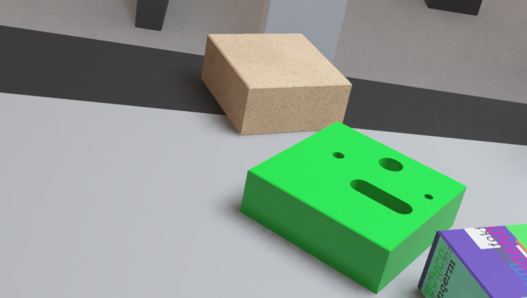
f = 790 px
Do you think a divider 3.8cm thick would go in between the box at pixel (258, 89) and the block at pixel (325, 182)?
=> No
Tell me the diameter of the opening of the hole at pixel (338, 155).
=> About 0.6cm
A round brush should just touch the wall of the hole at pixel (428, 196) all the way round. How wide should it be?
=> About 0.4cm
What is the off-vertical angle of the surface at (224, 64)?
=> About 0°
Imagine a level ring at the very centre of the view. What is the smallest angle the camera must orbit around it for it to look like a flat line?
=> About 31°
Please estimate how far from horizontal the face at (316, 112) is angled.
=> About 90°
